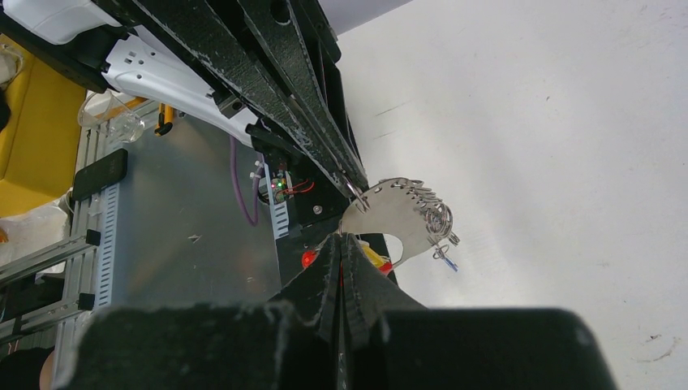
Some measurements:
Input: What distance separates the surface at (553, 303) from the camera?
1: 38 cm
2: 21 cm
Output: 1
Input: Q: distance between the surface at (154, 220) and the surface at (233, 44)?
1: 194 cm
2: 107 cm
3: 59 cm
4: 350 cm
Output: 3
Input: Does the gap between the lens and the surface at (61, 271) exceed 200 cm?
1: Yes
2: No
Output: 2
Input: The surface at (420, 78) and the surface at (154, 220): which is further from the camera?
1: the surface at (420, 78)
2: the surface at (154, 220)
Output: 2
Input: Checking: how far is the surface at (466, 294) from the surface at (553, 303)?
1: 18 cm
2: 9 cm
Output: 2
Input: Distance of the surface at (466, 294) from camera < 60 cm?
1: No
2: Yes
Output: 2
